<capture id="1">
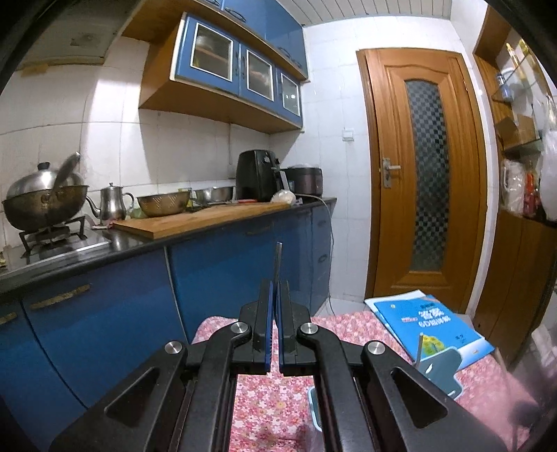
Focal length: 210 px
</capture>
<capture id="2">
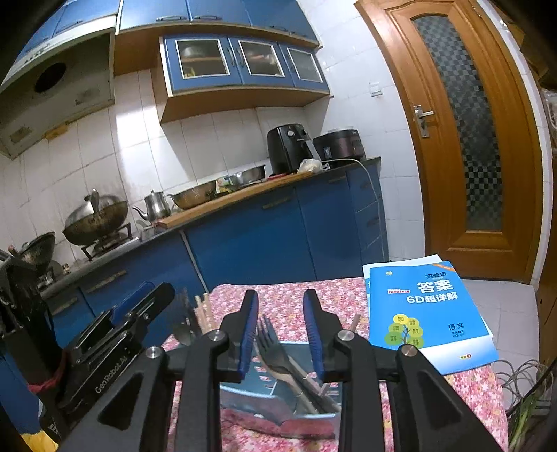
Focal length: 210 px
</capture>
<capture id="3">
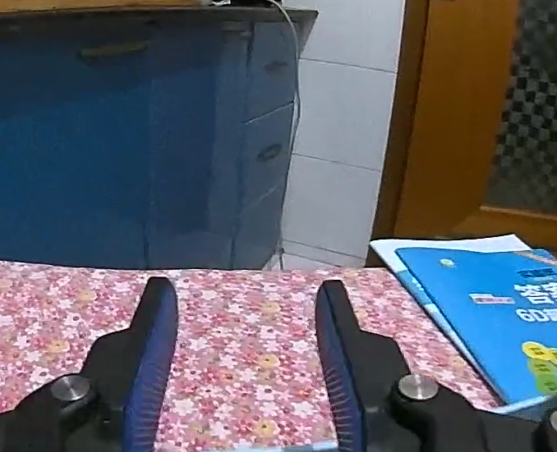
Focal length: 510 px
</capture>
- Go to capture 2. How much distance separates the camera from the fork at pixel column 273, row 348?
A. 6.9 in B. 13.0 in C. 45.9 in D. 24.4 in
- A
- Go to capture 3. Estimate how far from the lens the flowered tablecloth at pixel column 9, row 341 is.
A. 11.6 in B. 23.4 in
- A
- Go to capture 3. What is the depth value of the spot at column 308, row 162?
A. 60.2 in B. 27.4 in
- A
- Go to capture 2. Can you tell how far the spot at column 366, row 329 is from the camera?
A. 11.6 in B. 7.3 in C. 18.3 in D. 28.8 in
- A
